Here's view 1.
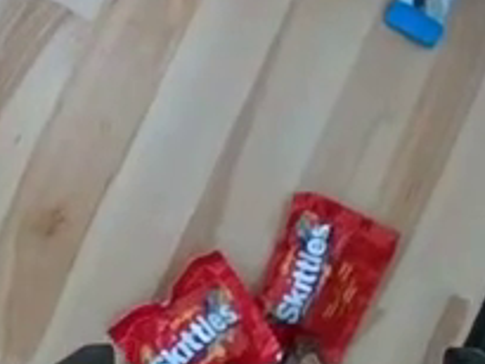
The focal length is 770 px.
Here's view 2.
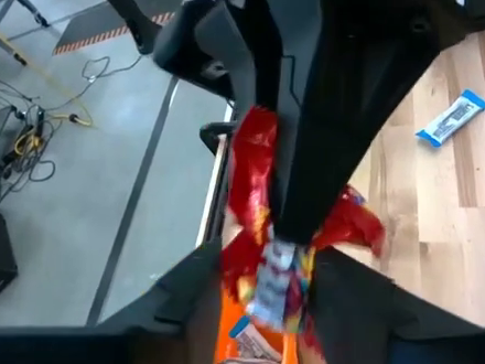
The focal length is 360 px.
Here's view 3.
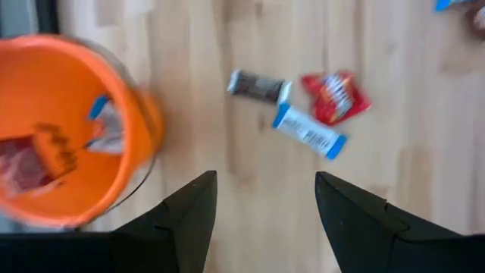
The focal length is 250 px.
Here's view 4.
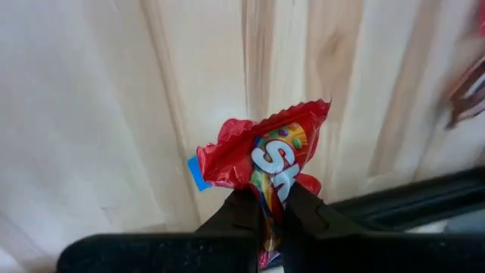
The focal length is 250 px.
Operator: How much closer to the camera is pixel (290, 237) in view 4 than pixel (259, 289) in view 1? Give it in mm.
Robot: 343 mm
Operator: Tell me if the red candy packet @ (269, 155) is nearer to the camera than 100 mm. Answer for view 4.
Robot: Yep
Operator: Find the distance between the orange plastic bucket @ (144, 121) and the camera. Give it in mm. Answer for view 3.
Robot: 233 mm
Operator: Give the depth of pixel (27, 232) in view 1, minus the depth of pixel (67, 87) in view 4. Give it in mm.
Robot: 228 mm
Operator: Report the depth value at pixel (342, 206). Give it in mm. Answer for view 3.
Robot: 82 mm
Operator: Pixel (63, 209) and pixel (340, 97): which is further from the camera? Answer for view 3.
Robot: Pixel (340, 97)
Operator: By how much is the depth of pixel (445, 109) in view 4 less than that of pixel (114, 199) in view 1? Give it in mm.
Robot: 147 mm
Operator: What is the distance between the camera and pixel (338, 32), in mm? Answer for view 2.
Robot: 97 mm
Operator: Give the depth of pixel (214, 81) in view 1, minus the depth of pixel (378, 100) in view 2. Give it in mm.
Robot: 295 mm
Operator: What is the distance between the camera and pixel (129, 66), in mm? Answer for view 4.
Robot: 149 mm
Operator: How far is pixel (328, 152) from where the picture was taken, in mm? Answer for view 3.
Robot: 308 mm
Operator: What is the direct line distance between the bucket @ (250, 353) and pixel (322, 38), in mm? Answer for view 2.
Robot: 398 mm
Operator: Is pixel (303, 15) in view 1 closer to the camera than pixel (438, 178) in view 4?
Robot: Nope
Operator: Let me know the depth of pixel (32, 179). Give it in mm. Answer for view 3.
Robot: 254 mm
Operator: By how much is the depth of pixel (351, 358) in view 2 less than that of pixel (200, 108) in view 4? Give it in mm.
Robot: 104 mm
